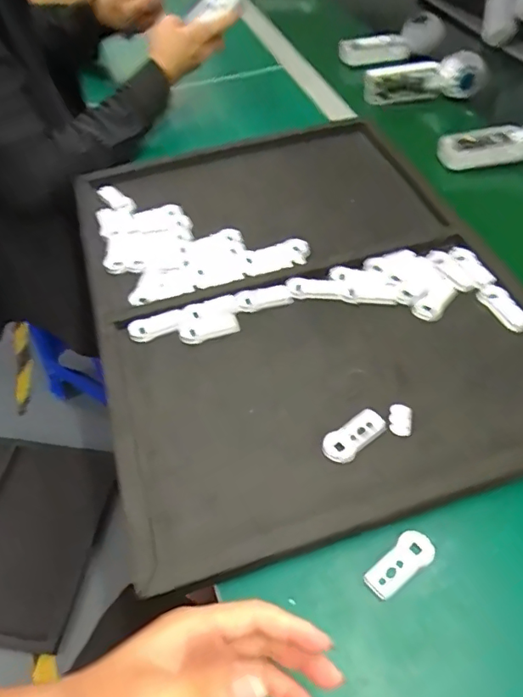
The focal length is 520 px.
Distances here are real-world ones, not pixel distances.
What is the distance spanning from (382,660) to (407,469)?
5.38 inches

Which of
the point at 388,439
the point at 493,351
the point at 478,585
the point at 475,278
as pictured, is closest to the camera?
the point at 478,585

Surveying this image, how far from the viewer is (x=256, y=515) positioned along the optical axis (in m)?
0.402

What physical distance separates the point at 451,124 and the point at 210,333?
1.828 feet

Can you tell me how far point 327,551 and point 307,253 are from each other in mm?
319

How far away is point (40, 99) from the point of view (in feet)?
2.010

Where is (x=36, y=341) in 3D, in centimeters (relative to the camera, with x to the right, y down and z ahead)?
(-60.2, -1.9, 138.9)

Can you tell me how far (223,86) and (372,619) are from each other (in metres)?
0.748

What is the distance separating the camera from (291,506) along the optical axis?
40.5 cm

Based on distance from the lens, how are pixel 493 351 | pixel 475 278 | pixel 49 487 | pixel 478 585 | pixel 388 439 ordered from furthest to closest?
pixel 49 487 → pixel 475 278 → pixel 493 351 → pixel 388 439 → pixel 478 585

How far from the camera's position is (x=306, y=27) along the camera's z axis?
110.4 cm

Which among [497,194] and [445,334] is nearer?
[445,334]

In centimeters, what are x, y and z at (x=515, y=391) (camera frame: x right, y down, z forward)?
(22.2, 3.7, 45.4)

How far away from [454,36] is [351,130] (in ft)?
1.367

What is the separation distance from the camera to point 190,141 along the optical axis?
811 mm

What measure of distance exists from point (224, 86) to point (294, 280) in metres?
0.422

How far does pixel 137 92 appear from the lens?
2.194 feet

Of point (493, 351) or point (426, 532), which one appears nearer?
point (426, 532)

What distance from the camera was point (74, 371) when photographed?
122.3cm

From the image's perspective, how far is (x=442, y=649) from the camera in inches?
14.07

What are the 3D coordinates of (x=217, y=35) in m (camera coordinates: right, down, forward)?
(-0.061, -0.439, 0.729)

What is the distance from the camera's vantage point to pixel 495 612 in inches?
14.46
